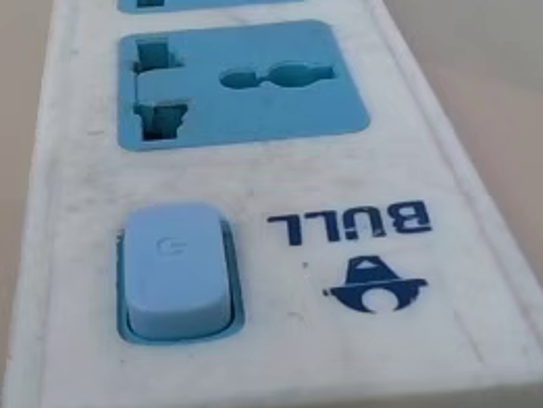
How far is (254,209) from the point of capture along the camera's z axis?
9.7cm

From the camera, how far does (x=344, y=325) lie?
0.083 m

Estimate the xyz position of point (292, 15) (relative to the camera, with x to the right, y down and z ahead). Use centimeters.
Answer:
(0.3, -2.9, 13.2)

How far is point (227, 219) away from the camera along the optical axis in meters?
0.096

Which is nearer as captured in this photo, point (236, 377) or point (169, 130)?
point (236, 377)

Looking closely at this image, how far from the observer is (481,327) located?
8.2 cm

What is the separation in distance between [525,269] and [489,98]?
0.306 feet

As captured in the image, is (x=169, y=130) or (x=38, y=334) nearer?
(x=38, y=334)

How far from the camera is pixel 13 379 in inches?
3.04

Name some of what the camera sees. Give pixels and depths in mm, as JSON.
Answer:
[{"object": "blue rocker switch", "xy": [177, 271], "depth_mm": 83}]

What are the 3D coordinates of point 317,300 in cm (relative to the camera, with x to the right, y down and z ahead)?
(0.5, 1.0, 8.5)

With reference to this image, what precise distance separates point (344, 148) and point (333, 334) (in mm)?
31

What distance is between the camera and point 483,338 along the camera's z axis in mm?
81

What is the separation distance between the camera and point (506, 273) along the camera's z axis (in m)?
0.089

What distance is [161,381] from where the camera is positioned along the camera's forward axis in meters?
0.076

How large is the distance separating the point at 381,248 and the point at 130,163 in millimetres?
34
